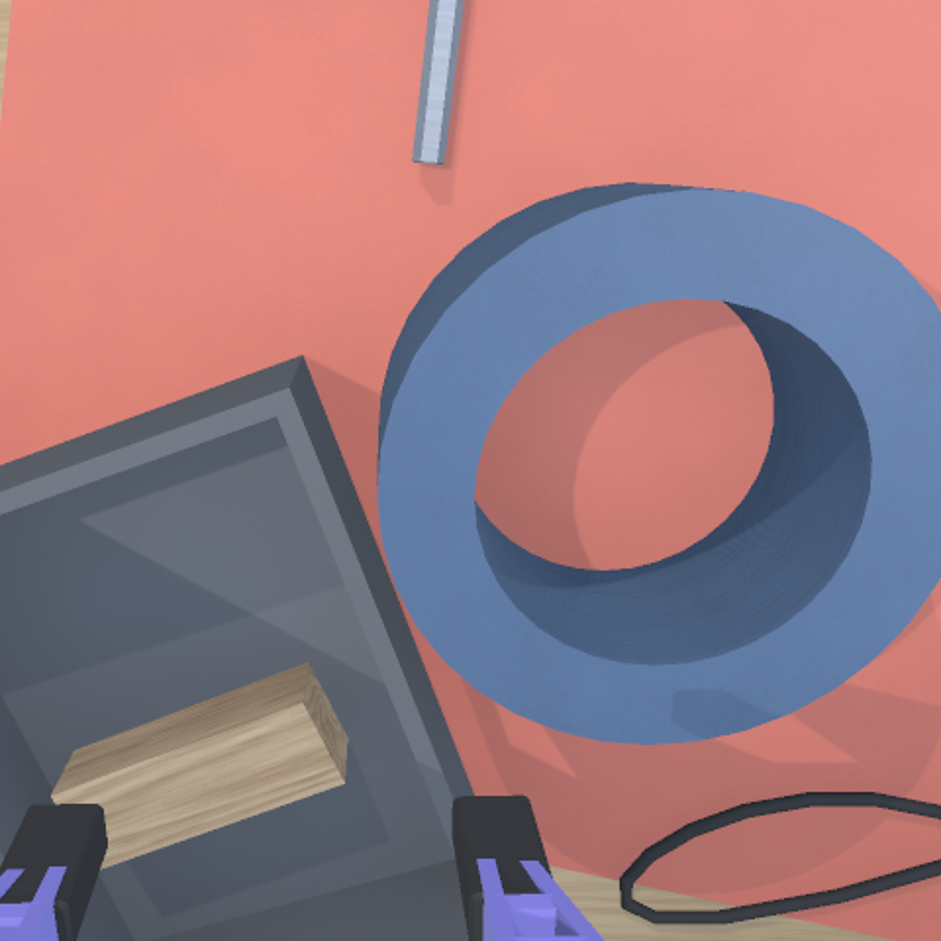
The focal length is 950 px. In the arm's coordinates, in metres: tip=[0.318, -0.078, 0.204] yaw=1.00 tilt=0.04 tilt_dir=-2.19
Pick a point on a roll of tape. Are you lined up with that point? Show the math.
Roll of tape: pixel (796, 534)
Going straight down, the gripper lands at: (329, 497)
Offset right in the image ≈ 0.103 m
Offset up in the image ≈ 0.000 m
Image right, in the arm's axes = (cos(yaw), sin(yaw)) = (cos(1.00), sin(1.00)) = (0.540, 0.841)
Image up, in the arm's axes = (-sin(yaw), cos(yaw)) = (-0.841, 0.540)
Move = offset right · image right + offset up · image up = 0.103 · (0.540, 0.841) + 0.000 · (-0.841, 0.540) = (0.056, 0.087) m
New position = tip + move = (0.318, -0.078) + (0.056, 0.087) = (0.374, 0.009) m
Distance to move = √(0.056² + 0.087²) = 0.103 m
Lined up (within 0.02 m)? 0.103 ≥ 0.02, so no
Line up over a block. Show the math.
Block: pixel (210, 763)
Going straight down, the gripper lands at: (329, 497)
Offset right in the image ≈ -0.031 m
Offset up in the image ≈ -0.064 m
Image right, in the arm's axes = (cos(yaw), sin(yaw)) = (cos(1.00), sin(1.00)) = (0.540, 0.841)
Image up, in the arm's axes = (-sin(yaw), cos(yaw)) = (-0.841, 0.540)
Move = offset right · image right + offset up · image up = -0.031 · (0.540, 0.841) + (-0.064) · (-0.841, 0.540) = (0.037, -0.061) m
New position = tip + move = (0.318, -0.078) + (0.037, -0.061) = (0.355, -0.139) m
Distance to move = √(0.037² + (-0.061)²) = 0.071 m
Already lined up (within 0.02 m)? 0.071 ≥ 0.02, so no
